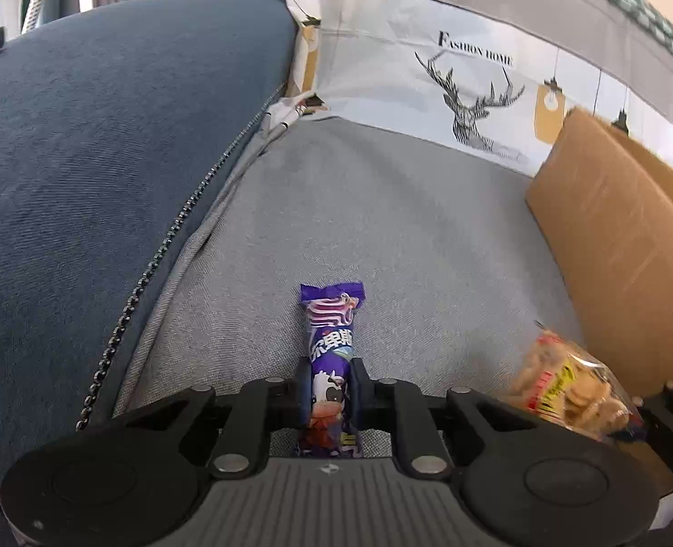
Input: Now find how far the box wall seen at (613, 244) is from the grey sofa seat seen at (386, 218). Answer in meters.
Output: 0.192 m
Input: distance camera the box wall seen at (613, 244)
Answer in meters.
Output: 0.198 m
Input: How far does point (266, 339) lie from the point of view of this shot? Answer in meters.
Output: 0.178 m
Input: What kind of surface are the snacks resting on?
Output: A grey fabric seat
Input: Taking the blue sofa armrest seen at (92, 162) as the reference, how far behind it is the purple candy bar seen at (331, 344) in depth? Answer in meters.
Output: 0.047 m
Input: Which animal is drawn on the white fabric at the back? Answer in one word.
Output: Deer
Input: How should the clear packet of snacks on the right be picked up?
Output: Grip it lightly by the edge of its wrapper so the snacks inside don't get crushed.
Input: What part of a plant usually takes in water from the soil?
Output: The roots
